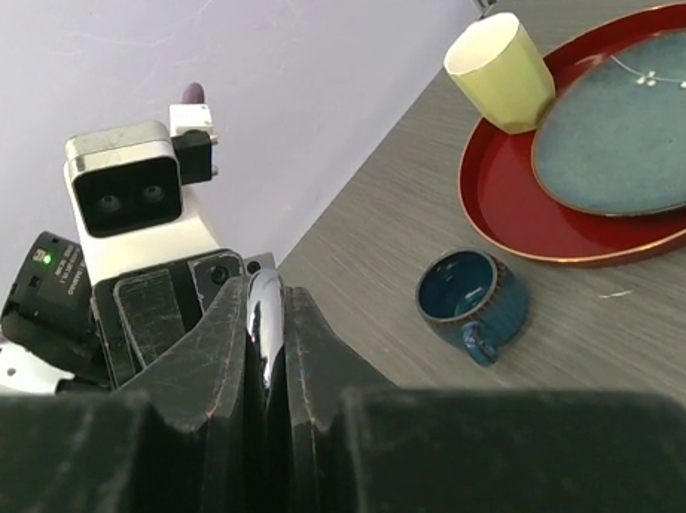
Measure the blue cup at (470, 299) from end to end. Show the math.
Actual size: about 9.4 cm
Edge pixels: (428, 268), (517, 334)
Size in pixels = sqrt((517 - 428)^2 + (334 - 268)^2) = 111 px
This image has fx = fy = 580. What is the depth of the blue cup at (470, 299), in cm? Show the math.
Depth = focal length * actual size / size in pixels = 580 * 9.4 / 111 = 49.1 cm
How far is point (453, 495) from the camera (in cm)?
3.0
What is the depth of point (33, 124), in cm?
72.0
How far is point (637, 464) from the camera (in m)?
0.03
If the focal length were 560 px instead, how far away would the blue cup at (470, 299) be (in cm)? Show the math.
Depth = focal length * actual size / size in pixels = 560 * 9.4 / 111 = 47.4 cm
